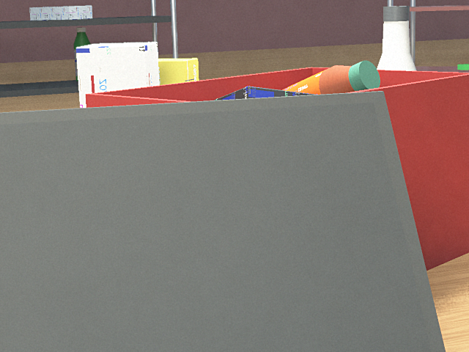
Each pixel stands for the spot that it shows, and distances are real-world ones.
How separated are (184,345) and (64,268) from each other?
81 mm

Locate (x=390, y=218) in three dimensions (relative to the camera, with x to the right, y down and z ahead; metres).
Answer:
(0.097, 0.027, 0.543)

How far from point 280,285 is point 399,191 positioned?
0.332 feet

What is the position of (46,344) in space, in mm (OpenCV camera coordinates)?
(-103, 92, 480)

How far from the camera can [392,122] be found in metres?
0.723

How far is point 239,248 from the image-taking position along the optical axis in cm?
52.0

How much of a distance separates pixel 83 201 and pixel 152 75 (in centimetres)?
43.1

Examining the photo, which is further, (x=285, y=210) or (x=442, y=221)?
(x=442, y=221)

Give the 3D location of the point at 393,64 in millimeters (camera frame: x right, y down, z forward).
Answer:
(183, -129, 1012)

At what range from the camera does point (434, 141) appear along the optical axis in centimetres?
77.3

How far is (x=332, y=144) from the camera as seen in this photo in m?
0.558

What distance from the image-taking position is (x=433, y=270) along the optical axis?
0.789 m

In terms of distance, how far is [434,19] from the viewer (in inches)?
188.21

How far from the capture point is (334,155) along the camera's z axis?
555 mm

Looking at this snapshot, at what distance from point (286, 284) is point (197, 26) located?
393.0 cm

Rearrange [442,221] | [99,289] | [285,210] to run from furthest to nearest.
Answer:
1. [442,221]
2. [285,210]
3. [99,289]

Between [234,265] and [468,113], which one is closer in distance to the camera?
[234,265]

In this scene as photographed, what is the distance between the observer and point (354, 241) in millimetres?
533

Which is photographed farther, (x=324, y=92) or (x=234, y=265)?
(x=324, y=92)

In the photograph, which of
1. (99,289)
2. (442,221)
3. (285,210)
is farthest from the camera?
(442,221)

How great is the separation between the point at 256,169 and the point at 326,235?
0.060 m

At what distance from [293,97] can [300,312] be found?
142 millimetres

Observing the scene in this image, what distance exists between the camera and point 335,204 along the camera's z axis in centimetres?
54.1
